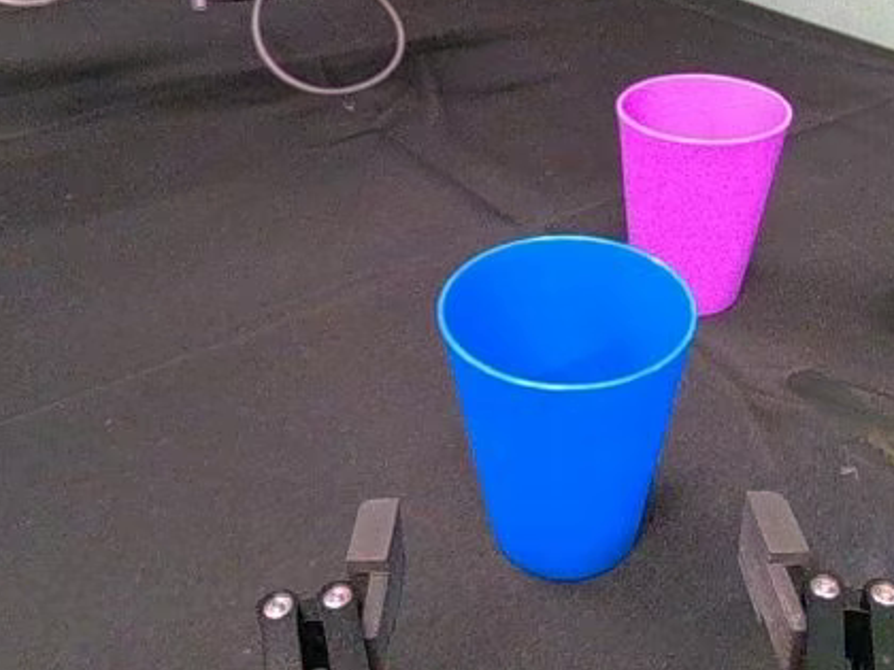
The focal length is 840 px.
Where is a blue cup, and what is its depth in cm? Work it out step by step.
Position in the image: (569, 330)
Opposite edges: (546, 236), (627, 551)
Apparent span = sqrt((627 - 546)**2 + (551 - 236)**2) = 325 px
Actual span ~ 9.1 cm
Distance = focal length * actual span / apparent span = 840 * 9.1 / 325 = 23.5 cm
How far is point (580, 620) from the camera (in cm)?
22.7
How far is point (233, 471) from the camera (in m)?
0.274
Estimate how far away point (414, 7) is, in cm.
69.0
